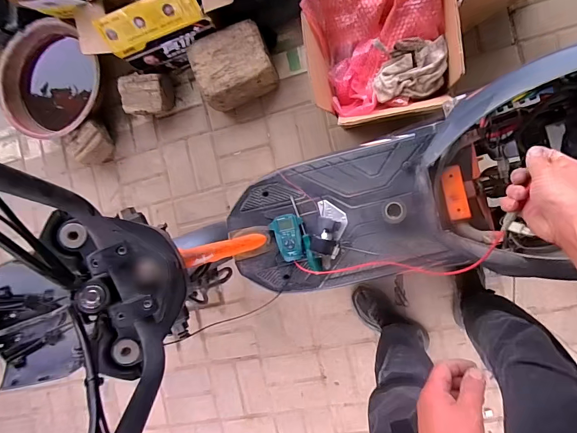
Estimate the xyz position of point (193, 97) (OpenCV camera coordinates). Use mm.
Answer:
(-319, -399, 1218)

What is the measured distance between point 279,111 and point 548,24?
82.0cm

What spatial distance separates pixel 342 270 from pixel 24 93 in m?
1.182

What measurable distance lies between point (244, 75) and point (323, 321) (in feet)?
2.581

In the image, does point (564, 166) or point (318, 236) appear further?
point (318, 236)

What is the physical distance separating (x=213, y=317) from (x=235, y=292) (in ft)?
0.395

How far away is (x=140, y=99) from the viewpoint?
1127mm

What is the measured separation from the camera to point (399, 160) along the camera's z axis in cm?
76.3

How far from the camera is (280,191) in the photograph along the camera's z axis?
0.849 meters

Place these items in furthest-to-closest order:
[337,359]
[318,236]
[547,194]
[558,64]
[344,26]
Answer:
[337,359] > [344,26] > [318,236] > [558,64] > [547,194]

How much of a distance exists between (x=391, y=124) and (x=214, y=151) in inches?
22.44

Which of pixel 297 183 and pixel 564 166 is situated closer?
pixel 564 166

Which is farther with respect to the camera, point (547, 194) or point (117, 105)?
point (117, 105)

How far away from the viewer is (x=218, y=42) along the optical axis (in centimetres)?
106.5

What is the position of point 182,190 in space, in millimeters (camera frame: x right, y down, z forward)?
(-354, -88, 1216)

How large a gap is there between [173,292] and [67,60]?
3.973ft

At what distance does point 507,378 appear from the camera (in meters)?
0.587

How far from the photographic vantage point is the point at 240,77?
1.051 metres

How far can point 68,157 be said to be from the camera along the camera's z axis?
1251 mm

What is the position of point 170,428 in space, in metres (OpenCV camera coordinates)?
(-0.387, 0.699, 1.182)

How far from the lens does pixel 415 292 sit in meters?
1.066

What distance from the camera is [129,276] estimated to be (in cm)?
41.4

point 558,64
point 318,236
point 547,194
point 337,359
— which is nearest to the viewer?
point 547,194
